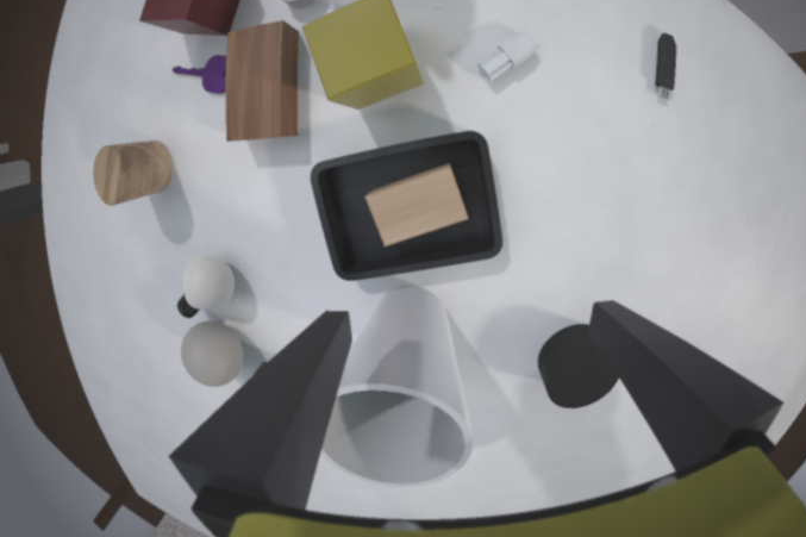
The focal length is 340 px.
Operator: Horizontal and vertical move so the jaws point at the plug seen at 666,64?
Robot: It needs 132 mm right and 108 mm up.
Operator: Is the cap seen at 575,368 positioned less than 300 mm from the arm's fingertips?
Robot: Yes.
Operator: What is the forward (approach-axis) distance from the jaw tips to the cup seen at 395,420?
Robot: I'd say 44 mm.
